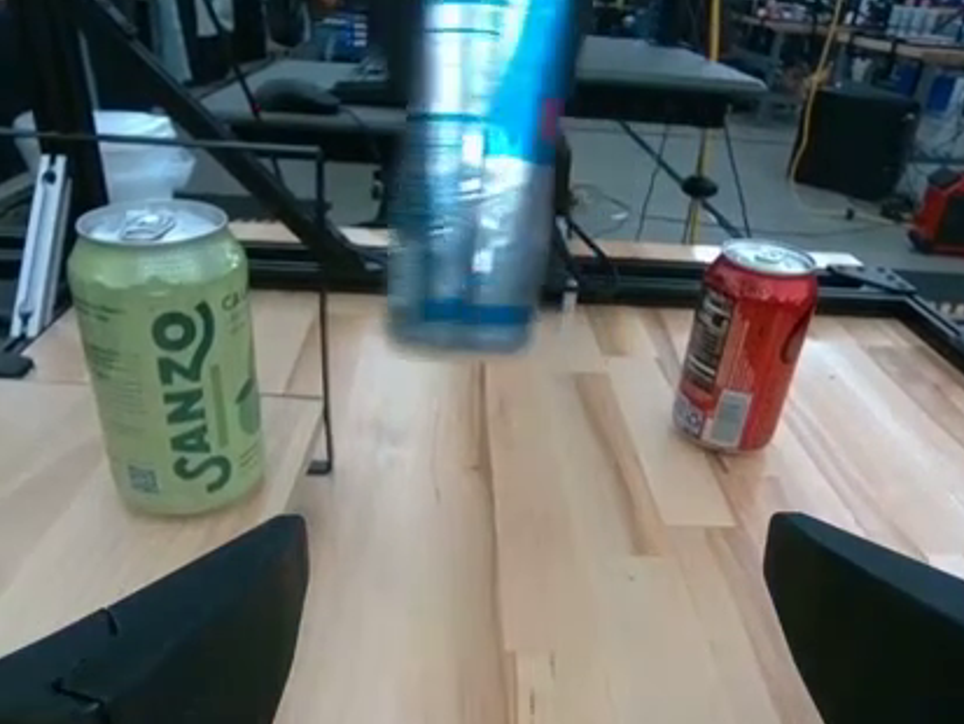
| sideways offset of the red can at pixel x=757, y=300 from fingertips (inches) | 5.8 right |
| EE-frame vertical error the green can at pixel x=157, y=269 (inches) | 0.3 up |
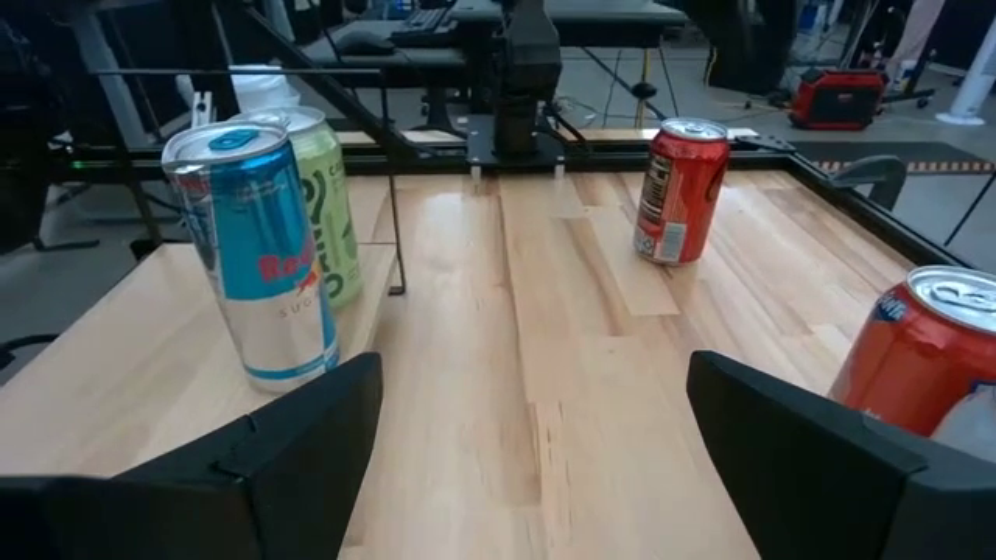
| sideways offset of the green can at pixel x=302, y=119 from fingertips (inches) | 4.7 left |
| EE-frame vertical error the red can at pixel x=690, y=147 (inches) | 0.6 up |
